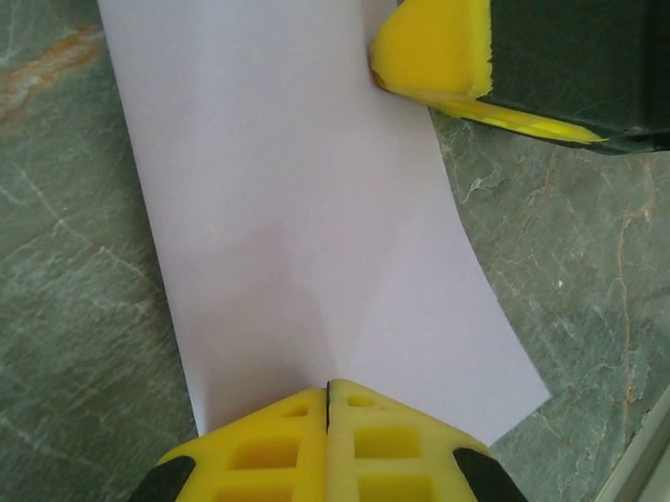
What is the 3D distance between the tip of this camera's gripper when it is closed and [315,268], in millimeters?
32

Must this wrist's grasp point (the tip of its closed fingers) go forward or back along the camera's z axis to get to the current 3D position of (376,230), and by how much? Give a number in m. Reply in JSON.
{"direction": "forward", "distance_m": 0.022}

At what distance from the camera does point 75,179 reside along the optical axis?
78mm

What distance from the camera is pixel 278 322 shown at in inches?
3.79

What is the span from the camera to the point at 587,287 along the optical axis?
17.2cm

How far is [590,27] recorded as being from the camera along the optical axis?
87mm

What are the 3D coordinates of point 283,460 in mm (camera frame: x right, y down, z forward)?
(-7, 31, 61)

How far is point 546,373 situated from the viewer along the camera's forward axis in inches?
5.86

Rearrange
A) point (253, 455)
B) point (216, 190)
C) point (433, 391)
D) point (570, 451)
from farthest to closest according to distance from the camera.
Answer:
1. point (570, 451)
2. point (433, 391)
3. point (216, 190)
4. point (253, 455)

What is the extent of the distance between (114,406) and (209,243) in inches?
1.43

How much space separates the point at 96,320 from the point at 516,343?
12.8 cm

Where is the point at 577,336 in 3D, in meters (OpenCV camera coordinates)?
(0.098, 0.034, 0.163)

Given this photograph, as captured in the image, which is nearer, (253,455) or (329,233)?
(253,455)

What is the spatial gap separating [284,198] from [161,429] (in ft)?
0.185

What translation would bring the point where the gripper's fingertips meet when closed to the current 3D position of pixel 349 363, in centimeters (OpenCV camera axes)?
(0.4, -0.6, 1.2)

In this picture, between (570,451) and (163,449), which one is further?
(570,451)

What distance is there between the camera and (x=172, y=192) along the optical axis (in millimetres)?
87

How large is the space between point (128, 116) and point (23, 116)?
0.018 meters

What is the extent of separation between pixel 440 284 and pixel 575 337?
0.250ft

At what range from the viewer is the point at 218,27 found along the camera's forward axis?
9.6cm

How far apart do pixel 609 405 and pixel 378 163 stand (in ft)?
0.471

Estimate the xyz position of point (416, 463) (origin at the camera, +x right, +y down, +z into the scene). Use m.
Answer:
(0.013, 0.031, 0.059)

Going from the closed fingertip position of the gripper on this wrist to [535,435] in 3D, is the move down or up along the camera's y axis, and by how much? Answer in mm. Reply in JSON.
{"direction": "down", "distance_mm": 29}

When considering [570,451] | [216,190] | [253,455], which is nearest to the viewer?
[253,455]

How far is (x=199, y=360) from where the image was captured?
0.085m

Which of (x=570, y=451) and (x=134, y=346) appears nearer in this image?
(x=134, y=346)

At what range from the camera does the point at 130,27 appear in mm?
85
